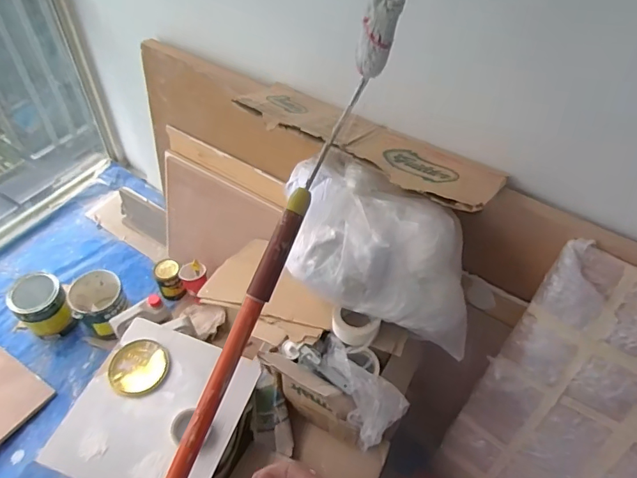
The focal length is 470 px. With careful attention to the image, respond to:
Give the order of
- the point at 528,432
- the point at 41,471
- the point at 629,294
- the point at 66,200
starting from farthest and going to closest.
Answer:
1. the point at 66,200
2. the point at 41,471
3. the point at 528,432
4. the point at 629,294

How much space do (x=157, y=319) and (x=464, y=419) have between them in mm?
987

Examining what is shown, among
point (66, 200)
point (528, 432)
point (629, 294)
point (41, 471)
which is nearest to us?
point (629, 294)

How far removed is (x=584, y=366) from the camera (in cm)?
107.3

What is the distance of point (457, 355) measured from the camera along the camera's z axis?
42.58 inches

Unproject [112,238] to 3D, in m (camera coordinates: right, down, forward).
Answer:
(-0.879, -0.004, 1.982)

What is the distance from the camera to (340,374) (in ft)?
3.381

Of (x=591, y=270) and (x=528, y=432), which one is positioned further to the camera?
(x=528, y=432)

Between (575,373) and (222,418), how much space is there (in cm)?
83.9

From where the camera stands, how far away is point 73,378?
1625mm

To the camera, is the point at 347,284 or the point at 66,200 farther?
the point at 66,200

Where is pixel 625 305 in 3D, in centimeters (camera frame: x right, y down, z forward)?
(63.7, 13.7, 99.0)

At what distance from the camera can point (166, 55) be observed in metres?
1.480

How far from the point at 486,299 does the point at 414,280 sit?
33.5 cm

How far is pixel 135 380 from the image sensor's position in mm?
1220

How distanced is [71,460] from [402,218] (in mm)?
955

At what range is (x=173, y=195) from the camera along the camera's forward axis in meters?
1.703

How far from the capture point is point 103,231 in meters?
2.010

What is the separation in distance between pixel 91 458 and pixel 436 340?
865 mm

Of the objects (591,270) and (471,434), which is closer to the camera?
(591,270)

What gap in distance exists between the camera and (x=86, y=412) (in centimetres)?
115.8

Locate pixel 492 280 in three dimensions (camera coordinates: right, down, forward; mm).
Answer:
(453, 109, 1232)

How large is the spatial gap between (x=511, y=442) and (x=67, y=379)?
4.701 ft
